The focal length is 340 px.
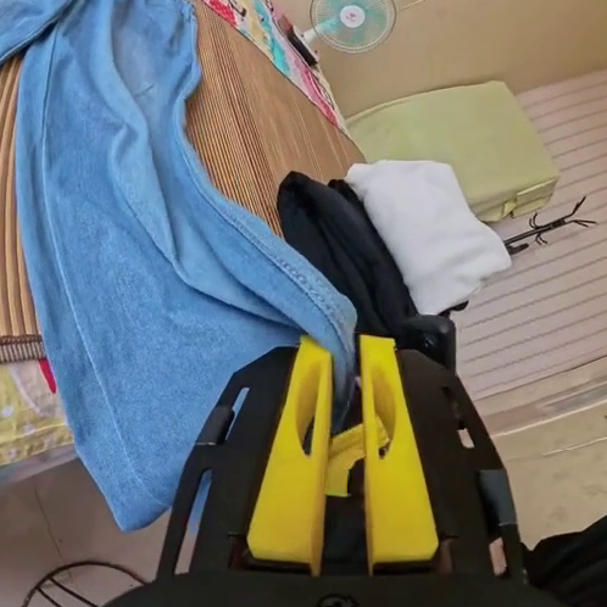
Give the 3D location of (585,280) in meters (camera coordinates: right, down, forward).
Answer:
(1.976, -0.222, 1.915)

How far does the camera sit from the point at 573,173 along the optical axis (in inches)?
76.87

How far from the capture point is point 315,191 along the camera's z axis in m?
0.484

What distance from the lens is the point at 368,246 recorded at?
0.478 m

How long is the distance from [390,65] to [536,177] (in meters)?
1.117

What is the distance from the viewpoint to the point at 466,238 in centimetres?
71.2

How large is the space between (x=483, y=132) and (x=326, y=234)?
2.011 metres

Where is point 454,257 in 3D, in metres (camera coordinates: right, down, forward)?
(0.326, -0.106, 0.705)

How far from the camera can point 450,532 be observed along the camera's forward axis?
5.5cm

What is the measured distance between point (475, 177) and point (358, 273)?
1.844 meters

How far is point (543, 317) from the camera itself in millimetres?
2075

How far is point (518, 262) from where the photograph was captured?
83.74 inches

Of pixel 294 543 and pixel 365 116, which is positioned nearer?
pixel 294 543

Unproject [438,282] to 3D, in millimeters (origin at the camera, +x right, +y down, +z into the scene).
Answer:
(290, -51, 710)

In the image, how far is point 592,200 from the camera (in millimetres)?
1884

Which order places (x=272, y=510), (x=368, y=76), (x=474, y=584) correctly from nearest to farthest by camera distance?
(x=474, y=584), (x=272, y=510), (x=368, y=76)

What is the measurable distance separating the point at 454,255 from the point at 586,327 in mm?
2076

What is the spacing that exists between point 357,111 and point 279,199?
192.9 centimetres

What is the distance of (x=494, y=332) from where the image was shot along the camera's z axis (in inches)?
88.60

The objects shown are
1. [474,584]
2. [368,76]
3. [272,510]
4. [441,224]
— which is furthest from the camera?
[368,76]

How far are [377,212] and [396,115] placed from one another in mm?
1698

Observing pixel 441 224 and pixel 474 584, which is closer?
pixel 474 584

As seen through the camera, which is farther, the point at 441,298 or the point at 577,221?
the point at 577,221
